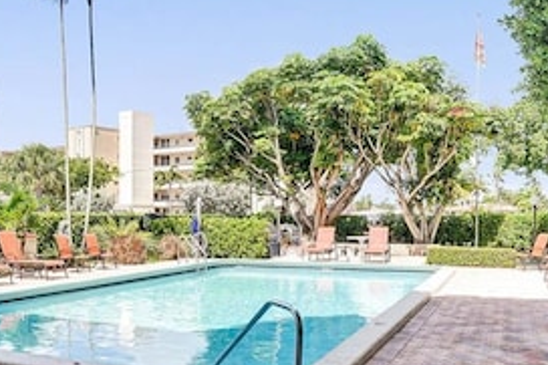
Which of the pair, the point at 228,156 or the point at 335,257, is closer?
the point at 335,257

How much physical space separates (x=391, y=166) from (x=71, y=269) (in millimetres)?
14610

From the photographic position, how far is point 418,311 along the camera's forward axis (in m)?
10.4

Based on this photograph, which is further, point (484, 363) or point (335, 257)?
point (335, 257)

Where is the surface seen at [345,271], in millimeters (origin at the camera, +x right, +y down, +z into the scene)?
(1949, 2532, 18979)

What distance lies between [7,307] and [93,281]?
262 centimetres

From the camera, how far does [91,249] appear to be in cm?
1730

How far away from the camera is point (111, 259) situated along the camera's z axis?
18.9 m

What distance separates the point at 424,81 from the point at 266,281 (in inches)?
486

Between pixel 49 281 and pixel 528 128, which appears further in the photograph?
pixel 528 128

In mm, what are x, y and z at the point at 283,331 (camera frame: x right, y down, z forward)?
(109, 2220, 9813)

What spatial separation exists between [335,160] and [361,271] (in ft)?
29.5

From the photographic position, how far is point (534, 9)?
54.0 ft

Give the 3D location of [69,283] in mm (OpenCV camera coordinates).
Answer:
(-4102, 2026, 12829)

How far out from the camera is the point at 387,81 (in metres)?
25.0

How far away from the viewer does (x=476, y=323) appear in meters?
9.45

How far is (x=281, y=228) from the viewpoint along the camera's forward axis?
2746 centimetres

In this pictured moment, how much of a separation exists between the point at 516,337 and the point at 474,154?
65.2ft

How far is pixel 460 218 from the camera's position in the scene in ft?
97.0

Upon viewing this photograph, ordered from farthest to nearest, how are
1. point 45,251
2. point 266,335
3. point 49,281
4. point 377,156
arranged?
point 377,156, point 45,251, point 49,281, point 266,335

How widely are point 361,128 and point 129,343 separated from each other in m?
18.7

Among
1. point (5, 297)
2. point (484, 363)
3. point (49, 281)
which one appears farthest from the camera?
point (49, 281)

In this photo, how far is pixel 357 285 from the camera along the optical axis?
1662 cm
